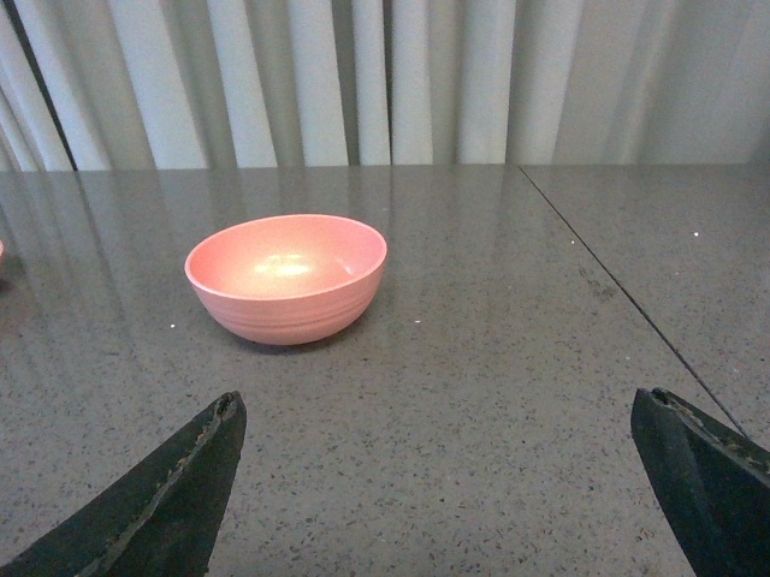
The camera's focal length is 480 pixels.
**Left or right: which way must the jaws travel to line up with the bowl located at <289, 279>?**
Left, judging by the image.

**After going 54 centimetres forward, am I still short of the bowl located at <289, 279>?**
nope

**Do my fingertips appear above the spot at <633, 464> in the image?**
Yep.

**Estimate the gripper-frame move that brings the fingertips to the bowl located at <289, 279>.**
Move the gripper 9.0 centimetres left, 12.1 centimetres down and 27.8 centimetres forward.

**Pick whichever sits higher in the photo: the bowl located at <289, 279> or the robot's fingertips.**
In the photo, the bowl located at <289, 279> appears higher than the robot's fingertips.

